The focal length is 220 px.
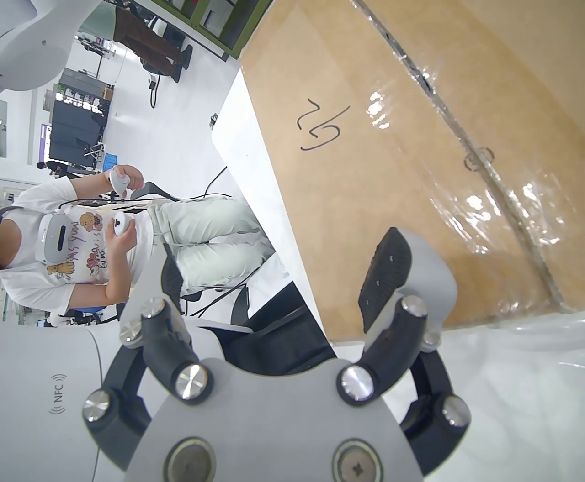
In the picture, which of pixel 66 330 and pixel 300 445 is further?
pixel 66 330

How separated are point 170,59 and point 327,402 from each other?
323.6cm

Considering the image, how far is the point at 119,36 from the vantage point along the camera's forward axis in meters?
1.755

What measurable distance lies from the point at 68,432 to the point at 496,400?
421mm

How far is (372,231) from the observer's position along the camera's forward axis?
0.441 ft

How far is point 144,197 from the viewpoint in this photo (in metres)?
1.004

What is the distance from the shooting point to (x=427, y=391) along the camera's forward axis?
0.069 meters

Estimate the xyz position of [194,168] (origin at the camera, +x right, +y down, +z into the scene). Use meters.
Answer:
(-0.827, -0.648, 2.063)

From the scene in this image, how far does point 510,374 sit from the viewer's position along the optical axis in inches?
7.43

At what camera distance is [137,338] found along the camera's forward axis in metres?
0.077

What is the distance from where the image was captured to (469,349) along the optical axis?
8.46 inches

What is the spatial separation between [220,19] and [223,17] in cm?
2.4

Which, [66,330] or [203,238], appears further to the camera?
[203,238]

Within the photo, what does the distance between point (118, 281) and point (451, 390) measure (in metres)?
0.895

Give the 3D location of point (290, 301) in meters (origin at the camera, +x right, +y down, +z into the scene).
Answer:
(0.029, 0.215, 0.727)

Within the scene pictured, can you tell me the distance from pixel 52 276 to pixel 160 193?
1.567 ft

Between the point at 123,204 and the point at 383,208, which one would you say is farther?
the point at 123,204

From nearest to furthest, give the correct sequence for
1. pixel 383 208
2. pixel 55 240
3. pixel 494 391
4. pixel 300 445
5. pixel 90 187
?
pixel 300 445
pixel 383 208
pixel 494 391
pixel 55 240
pixel 90 187

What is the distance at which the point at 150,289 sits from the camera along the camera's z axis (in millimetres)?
90

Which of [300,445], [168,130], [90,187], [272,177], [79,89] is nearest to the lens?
[300,445]

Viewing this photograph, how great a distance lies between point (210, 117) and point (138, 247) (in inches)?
61.76

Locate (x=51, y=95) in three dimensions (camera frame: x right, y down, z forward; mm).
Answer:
(-4040, -2535, 3514)

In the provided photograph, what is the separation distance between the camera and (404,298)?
0.074 m
